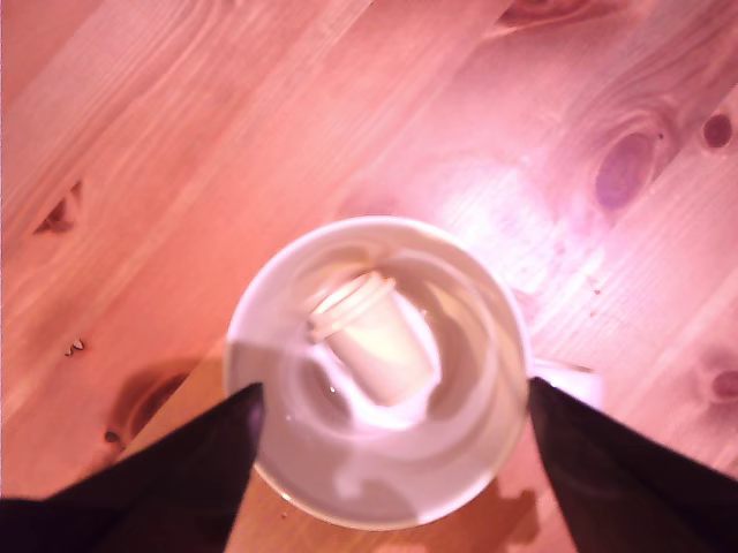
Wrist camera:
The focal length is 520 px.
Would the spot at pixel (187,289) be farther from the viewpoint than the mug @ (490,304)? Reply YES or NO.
YES.
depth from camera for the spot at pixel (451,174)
21.7 centimeters.
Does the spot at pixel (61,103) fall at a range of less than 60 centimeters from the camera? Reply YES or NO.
YES.
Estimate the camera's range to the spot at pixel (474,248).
21.4 centimeters.
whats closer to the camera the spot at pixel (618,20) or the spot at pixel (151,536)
The spot at pixel (151,536).
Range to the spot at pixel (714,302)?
20.8 centimeters.
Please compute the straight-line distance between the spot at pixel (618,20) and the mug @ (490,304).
15.1 centimeters.
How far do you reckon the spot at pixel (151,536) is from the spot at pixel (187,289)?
14.7 centimeters.
